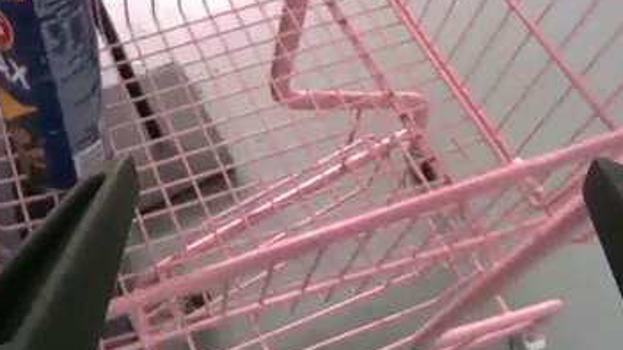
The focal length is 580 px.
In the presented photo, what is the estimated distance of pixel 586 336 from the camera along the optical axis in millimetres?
1017

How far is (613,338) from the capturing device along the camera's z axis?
1.017 metres

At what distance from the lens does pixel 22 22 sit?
310 mm

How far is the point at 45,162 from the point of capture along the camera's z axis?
41.0 cm

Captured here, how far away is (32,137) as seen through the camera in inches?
15.38

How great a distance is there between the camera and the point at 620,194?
0.103m

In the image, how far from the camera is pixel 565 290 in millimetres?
1058

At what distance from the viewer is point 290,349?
0.980 metres
